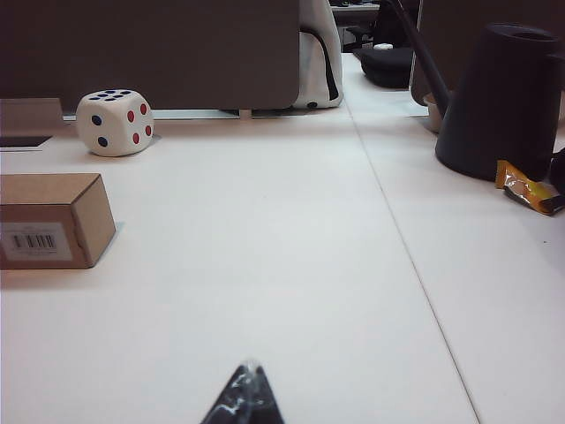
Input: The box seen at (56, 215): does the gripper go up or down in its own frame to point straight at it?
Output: down
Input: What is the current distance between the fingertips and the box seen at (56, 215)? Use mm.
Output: 310 mm
